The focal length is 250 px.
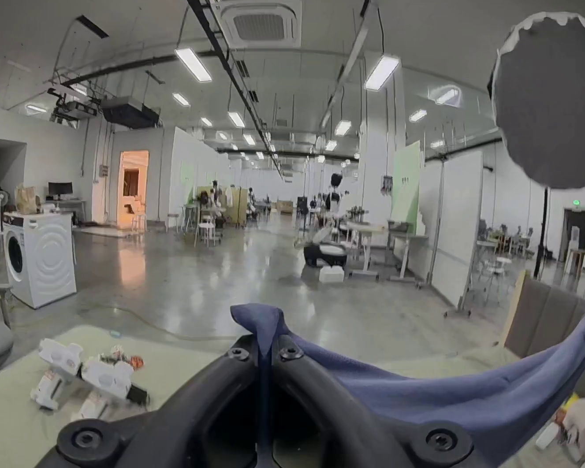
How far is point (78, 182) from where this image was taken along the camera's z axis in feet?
17.252

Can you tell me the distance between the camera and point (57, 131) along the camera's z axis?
4237 millimetres

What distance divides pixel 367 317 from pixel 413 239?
2.168m

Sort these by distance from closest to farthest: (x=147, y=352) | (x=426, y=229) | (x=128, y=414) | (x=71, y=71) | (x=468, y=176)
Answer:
(x=128, y=414) < (x=147, y=352) < (x=468, y=176) < (x=426, y=229) < (x=71, y=71)

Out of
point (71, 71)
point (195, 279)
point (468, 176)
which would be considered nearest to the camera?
point (468, 176)

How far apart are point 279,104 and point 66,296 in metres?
7.542

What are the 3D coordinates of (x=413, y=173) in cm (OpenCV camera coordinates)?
(192.4, -93.0, 361.4)

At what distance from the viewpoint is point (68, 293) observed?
1.738 m

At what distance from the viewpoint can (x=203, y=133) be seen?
695.2 cm

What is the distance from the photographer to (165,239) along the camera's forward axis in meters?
5.078

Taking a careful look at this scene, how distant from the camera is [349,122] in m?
6.440

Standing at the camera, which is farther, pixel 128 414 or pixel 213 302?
pixel 213 302

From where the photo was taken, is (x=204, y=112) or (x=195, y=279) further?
(x=204, y=112)

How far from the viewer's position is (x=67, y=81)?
3.437 metres

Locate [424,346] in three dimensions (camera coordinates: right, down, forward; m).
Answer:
(1.107, 0.919, 1.760)

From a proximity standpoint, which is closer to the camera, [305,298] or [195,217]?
[305,298]

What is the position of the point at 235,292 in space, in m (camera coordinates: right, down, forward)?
(-0.641, 0.673, 2.733)

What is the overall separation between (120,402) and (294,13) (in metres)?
3.500

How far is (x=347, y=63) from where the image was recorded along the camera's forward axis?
4.499m

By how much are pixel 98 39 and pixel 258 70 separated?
460.4 centimetres

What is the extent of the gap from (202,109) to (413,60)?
6.177m

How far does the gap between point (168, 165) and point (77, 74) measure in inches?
170.10

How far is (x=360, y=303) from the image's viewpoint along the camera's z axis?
2.664 metres
